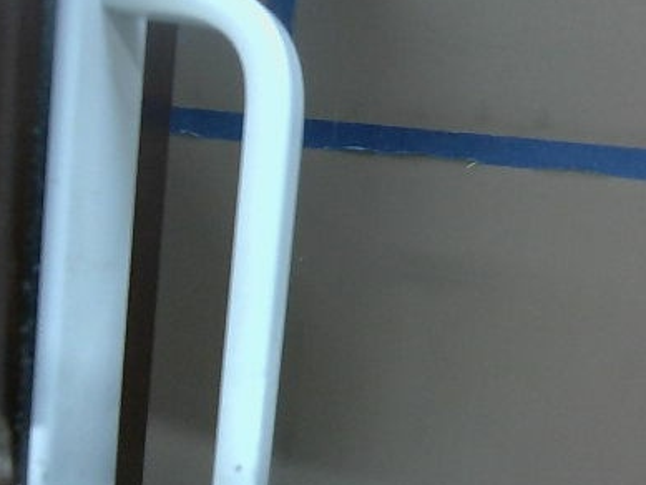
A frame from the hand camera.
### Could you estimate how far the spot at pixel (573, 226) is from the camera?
25cm

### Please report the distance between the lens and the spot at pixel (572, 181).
25cm

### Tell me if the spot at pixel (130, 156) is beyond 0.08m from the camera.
yes

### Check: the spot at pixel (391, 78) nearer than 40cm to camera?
yes

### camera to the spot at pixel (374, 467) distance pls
27cm

